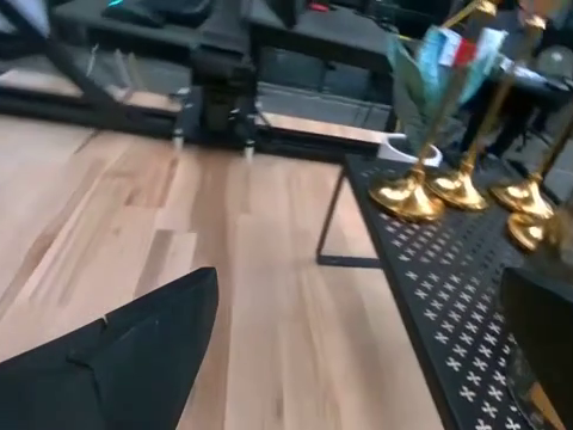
Tell me the distance from the camera to pixel (213,299). No need to be exact. Tell me briefly.
Approximately 107 mm.

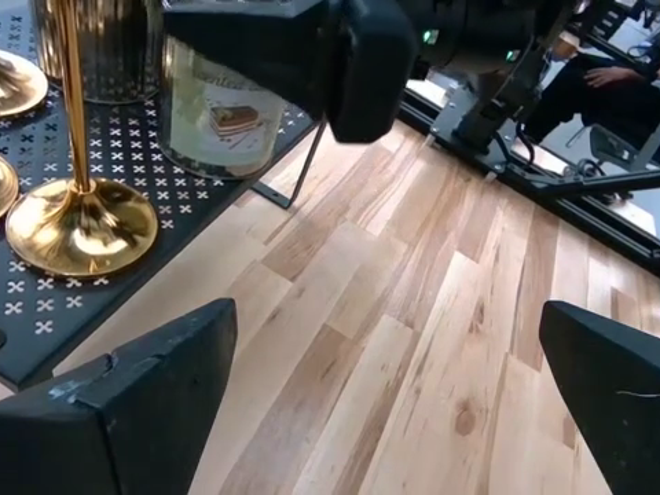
Tell me the distance from the camera to pixel (649,447). No need to be exact. Tell me briefly.
Approximately 71 mm.

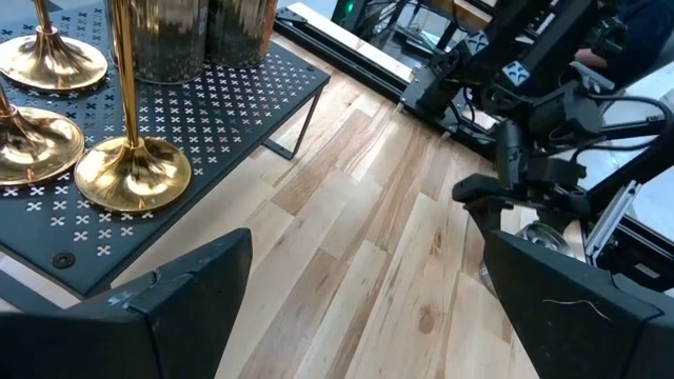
Tell me the distance from the camera to pixel (80,157). No need to be exact. Tell me briefly.
Approximately 217 mm.

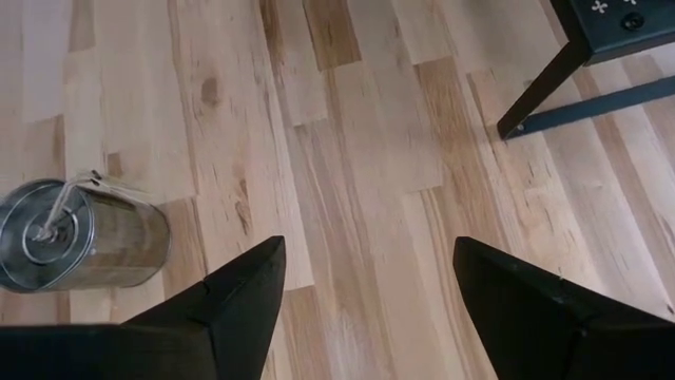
Tell me the distance from the camera to pixel (264,276). No need to be exact. Tell me briefly.
Approximately 83 mm.

